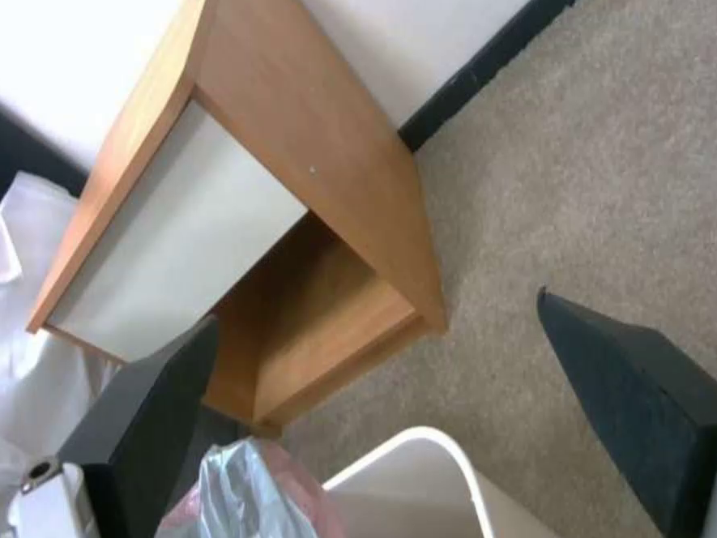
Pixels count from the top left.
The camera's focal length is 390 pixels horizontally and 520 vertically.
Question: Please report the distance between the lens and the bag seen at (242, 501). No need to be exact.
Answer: 309 millimetres

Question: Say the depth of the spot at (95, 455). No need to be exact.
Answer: 74 millimetres

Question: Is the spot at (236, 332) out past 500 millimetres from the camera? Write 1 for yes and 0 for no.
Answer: 1

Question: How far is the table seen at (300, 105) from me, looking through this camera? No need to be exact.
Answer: 509 millimetres

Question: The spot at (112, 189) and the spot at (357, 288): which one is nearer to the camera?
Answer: the spot at (112, 189)

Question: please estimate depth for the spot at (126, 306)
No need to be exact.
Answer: 519 millimetres

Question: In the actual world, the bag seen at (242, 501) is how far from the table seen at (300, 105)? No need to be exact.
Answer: 360 millimetres

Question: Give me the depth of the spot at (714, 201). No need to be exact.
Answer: 471 millimetres

